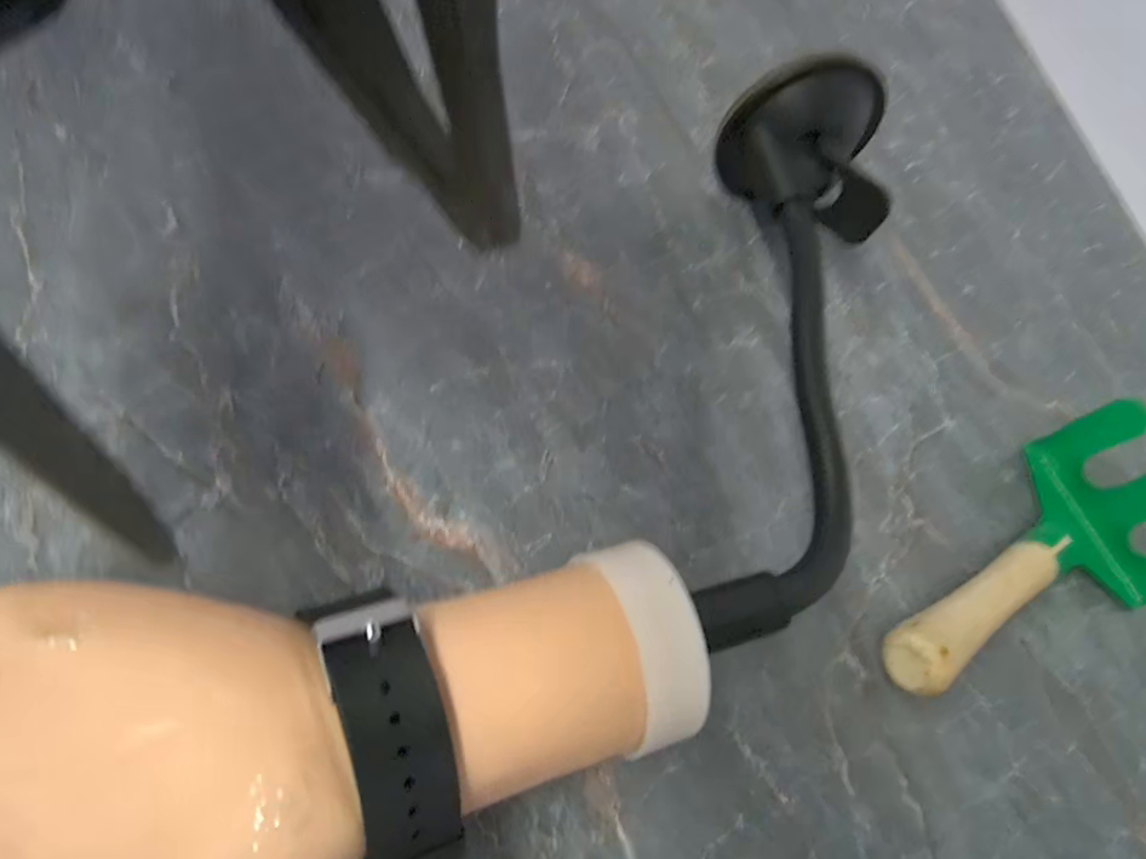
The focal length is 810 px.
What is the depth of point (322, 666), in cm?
17.4
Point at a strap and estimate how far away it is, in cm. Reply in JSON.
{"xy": [370, 642], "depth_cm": 17.4}
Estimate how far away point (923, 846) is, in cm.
25.7
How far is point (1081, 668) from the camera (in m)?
0.310
